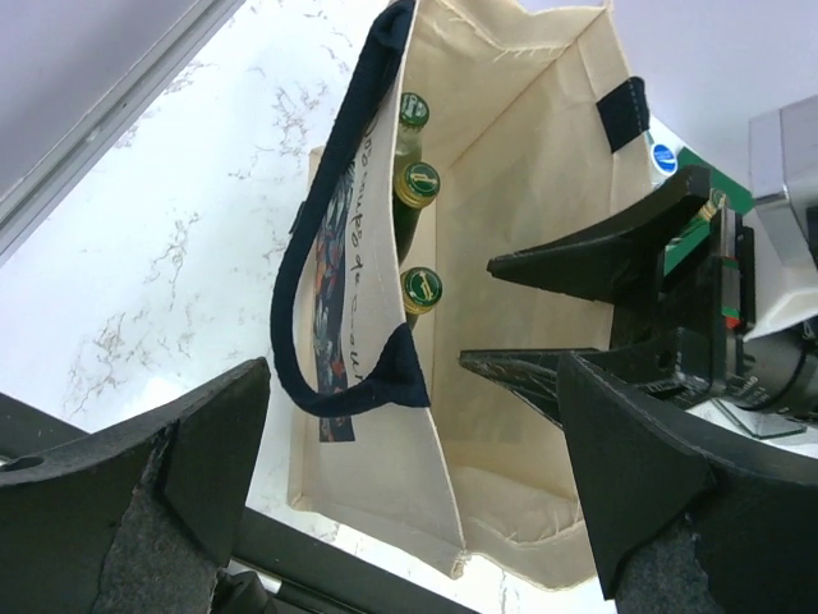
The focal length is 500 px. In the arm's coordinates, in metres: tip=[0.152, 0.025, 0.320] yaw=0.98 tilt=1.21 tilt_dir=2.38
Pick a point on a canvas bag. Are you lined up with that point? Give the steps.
Canvas bag: at (416, 453)
Where the gripper would land if lowered vertically: (325, 405)
Offset right in the picture ≈ 0.035 m
Offset up in the picture ≈ -0.022 m
Picture right, in the arm's axes = (cos(yaw), sin(yaw)) = (cos(0.98), sin(0.98)) = (0.557, 0.830)
Picture up, in the arm's axes = (-sin(yaw), cos(yaw)) = (-0.830, 0.557)
Move = offset right × picture right + offset up × picture up = 0.035 × (0.557, 0.830) + (-0.022) × (-0.830, 0.557) = (0.038, 0.017) m
Target = tip + move = (0.152, 0.025) + (0.038, 0.017) = (0.190, 0.042) m
Length of the move = √(0.038² + 0.017²) = 0.042 m
Lined up (within 0.02 m)? 0.042 ≥ 0.02, so no
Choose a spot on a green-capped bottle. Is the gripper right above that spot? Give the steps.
Green-capped bottle: at (416, 186)
Where the gripper would land if lowered vertically: (325, 405)
Offset right in the picture ≈ 0.056 m
Offset up in the picture ≈ 0.141 m
Picture right, in the arm's axes = (cos(yaw), sin(yaw)) = (cos(0.98), sin(0.98)) = (0.557, 0.830)
Picture up, in the arm's axes = (-sin(yaw), cos(yaw)) = (-0.830, 0.557)
Move = offset right × picture right + offset up × picture up = 0.056 × (0.557, 0.830) + 0.141 × (-0.830, 0.557) = (-0.086, 0.125) m
Target = tip + move = (0.152, 0.025) + (-0.086, 0.125) = (0.066, 0.150) m
Length of the move = √((-0.086)² + 0.125²) = 0.152 m
Lined up (within 0.02 m)? 0.152 ≥ 0.02, so no
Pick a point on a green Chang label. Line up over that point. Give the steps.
Green Chang label: at (413, 105)
Where the gripper would land if lowered vertically: (325, 405)
Offset right in the picture ≈ 0.061 m
Offset up in the picture ≈ 0.216 m
Picture right, in the arm's axes = (cos(yaw), sin(yaw)) = (cos(0.98), sin(0.98)) = (0.557, 0.830)
Picture up, in the arm's axes = (-sin(yaw), cos(yaw)) = (-0.830, 0.557)
Move = offset right × picture right + offset up × picture up = 0.061 × (0.557, 0.830) + 0.216 × (-0.830, 0.557) = (-0.145, 0.171) m
Target = tip + move = (0.152, 0.025) + (-0.145, 0.171) = (0.007, 0.196) m
Length of the move = √((-0.145)² + 0.171²) = 0.224 m
Lined up already (within 0.02 m)? 0.224 ≥ 0.02, so no
